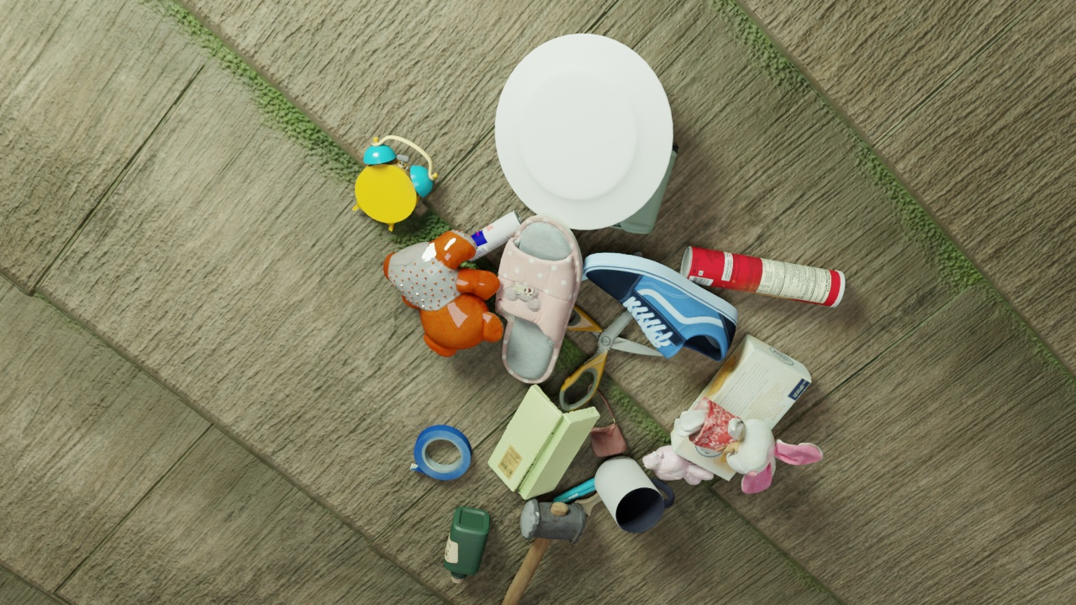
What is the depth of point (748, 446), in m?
1.052
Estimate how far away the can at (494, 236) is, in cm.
107.2
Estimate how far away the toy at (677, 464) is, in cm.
120.1
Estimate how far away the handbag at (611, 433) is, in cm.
118.9
